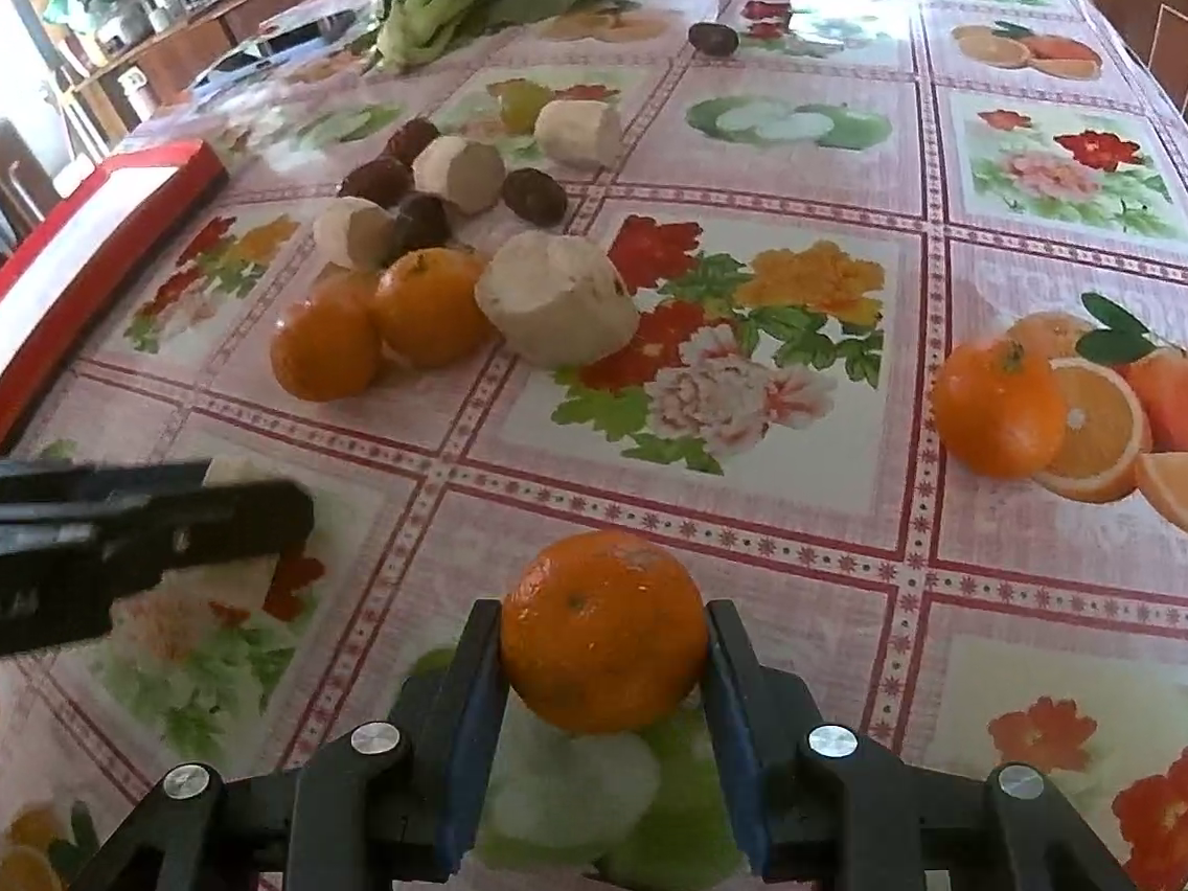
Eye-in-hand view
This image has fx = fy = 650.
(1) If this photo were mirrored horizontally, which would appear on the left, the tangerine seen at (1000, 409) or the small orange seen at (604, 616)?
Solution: The tangerine.
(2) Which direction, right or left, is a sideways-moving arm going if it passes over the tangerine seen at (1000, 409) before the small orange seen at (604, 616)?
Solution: Left.
